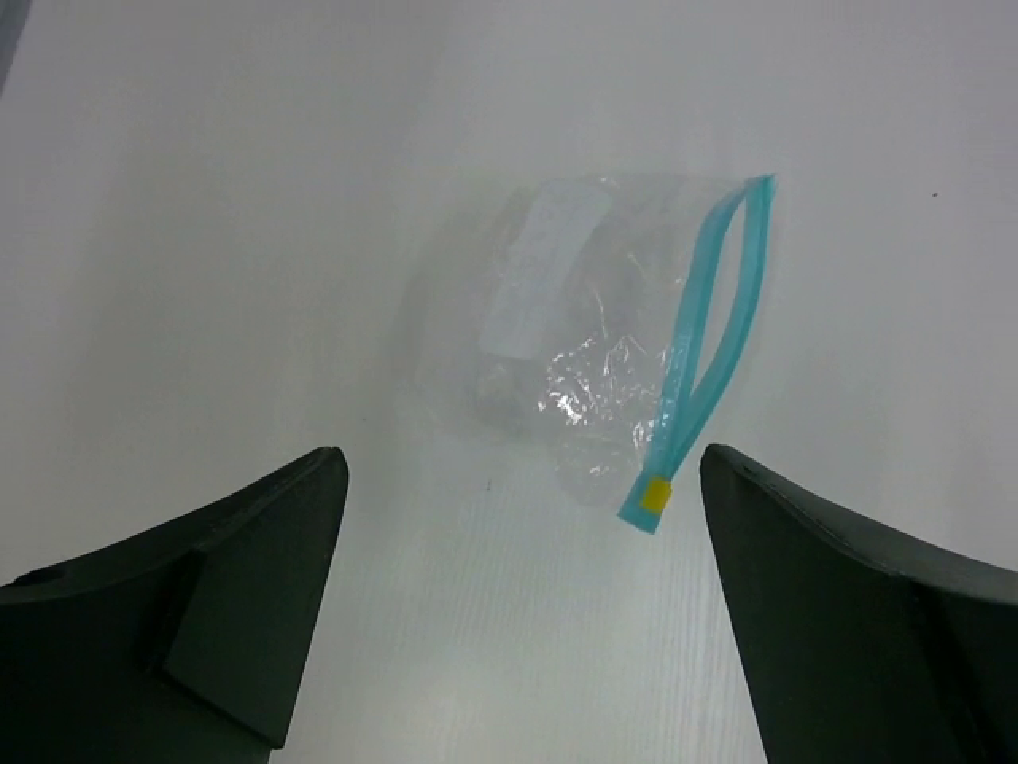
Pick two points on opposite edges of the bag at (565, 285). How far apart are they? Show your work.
True size ~ 20.7 cm
Edges: (446, 226), (734, 368)
Size in the image = sqrt((734 - 446)**2 + (368 - 226)**2) = 321 px
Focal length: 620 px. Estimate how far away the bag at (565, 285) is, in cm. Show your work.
Depth = focal length * true size / size in the image = 620 * 20.7 / 321 = 40.0 cm
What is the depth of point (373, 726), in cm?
35.1
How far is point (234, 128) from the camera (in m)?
0.41
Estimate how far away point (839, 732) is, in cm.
8.5
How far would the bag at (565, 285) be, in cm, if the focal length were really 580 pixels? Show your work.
Depth = focal length * true size / size in the image = 580 * 20.7 / 321 = 37.4 cm
